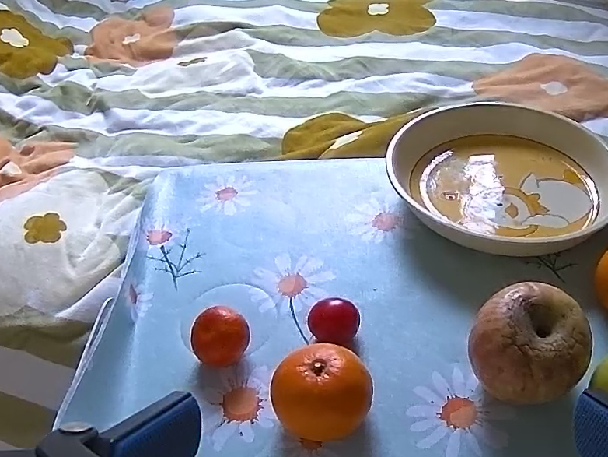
If the picture were gradually cropped from its right side, which of the red plum or the small mandarin seen at (218,336) would survive longer?
(1) the red plum (2) the small mandarin
(2)
If the red plum were shoved sideways into the small mandarin seen at (218,336), which side of the red plum would take the hit, left or right, as the camera sees it?
(1) right (2) left
(2)
After applying np.flipud to the image, which would appear lower, the orange seen at (321,392) or the red plum?
(1) the red plum (2) the orange
(1)
